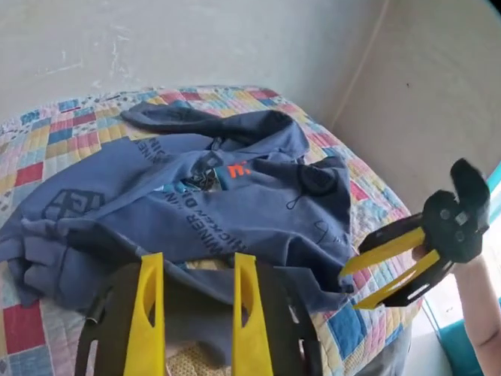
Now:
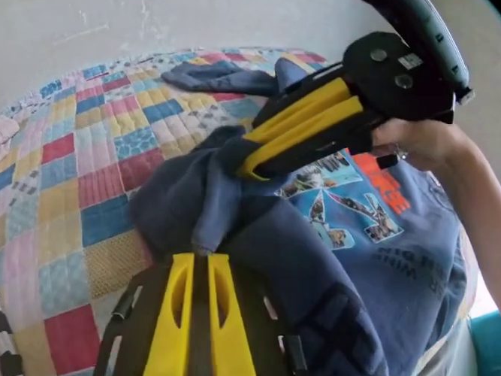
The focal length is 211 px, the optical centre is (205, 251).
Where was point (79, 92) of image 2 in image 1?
[53, 123]
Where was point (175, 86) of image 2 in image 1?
[130, 124]
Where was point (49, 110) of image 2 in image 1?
[26, 138]
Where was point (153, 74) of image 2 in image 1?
[116, 112]
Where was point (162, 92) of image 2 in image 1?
[120, 130]
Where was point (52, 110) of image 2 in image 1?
[29, 138]
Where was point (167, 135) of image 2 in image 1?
hidden
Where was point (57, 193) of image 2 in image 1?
hidden
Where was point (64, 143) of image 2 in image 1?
[35, 170]
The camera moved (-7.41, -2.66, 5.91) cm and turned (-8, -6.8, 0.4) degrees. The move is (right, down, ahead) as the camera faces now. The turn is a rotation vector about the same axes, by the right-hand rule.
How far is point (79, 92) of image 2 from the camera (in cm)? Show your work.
In image 1: (53, 123)
Lens distortion: too large to triangulate
Estimated depth ≈ 41.0 cm
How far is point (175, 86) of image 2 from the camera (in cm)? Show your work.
In image 1: (130, 124)
Lens distortion: too large to triangulate
Estimated depth ≈ 39.5 cm
